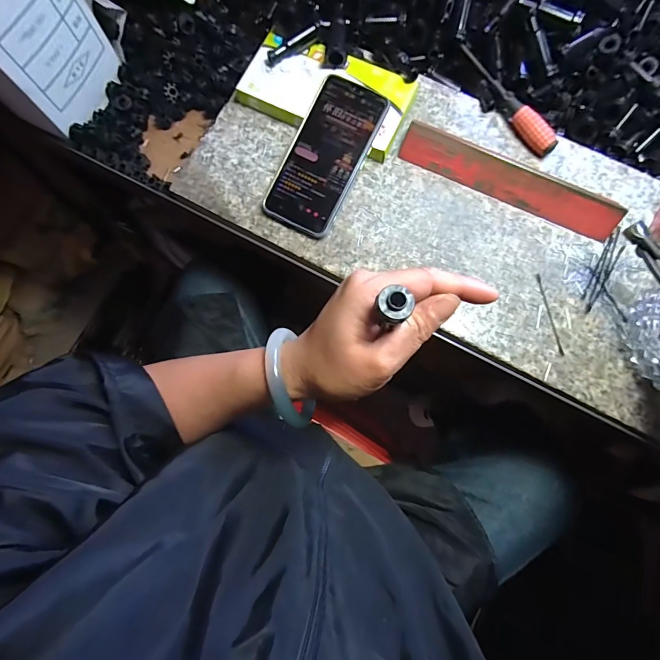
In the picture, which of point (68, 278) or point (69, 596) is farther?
point (68, 278)

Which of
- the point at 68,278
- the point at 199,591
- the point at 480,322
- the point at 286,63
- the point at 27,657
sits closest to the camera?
the point at 27,657

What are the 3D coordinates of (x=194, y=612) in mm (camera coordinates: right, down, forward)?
(-69, 145, 192)

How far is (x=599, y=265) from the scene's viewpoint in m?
0.383

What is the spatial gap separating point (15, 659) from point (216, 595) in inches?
3.71

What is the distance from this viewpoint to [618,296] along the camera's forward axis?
0.380m

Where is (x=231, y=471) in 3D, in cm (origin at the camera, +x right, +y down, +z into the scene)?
(-7.3, 10.5, 27.8)

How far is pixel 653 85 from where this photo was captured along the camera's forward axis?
0.393m

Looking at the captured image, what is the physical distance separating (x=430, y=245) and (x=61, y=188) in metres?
0.606

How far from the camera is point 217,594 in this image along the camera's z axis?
0.210m

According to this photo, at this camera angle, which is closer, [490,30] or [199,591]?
[199,591]

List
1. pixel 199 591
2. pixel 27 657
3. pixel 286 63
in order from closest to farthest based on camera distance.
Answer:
pixel 27 657 → pixel 199 591 → pixel 286 63

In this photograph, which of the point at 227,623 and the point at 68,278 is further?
the point at 68,278

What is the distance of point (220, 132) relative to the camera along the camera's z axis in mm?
420

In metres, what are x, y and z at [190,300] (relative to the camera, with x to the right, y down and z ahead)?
(-0.186, -0.040, 0.499)

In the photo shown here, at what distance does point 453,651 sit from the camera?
267 mm

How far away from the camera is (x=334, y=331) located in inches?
8.26

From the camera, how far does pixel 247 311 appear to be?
508 millimetres

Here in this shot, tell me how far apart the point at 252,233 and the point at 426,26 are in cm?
30.2

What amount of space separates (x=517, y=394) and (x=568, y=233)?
20.76 inches

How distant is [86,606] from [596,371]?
425 millimetres

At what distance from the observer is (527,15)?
1.271 feet

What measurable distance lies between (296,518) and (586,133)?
48.2 centimetres
